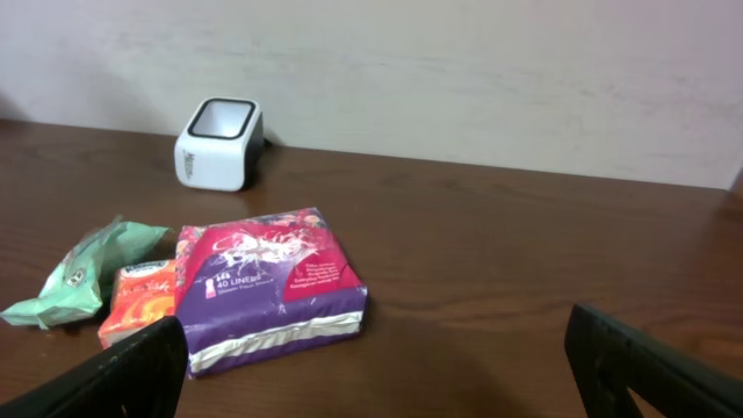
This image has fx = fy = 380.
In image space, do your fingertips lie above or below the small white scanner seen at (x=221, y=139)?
Below
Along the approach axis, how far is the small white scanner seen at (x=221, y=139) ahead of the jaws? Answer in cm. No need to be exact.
38 cm
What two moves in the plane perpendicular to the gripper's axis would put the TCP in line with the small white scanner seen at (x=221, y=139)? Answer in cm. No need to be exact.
Left: 18 cm; down: 4 cm
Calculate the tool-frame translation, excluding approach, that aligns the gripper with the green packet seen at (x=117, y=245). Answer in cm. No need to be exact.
Left: 20 cm; down: 8 cm
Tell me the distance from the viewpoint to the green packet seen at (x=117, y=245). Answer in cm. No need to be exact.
30 cm
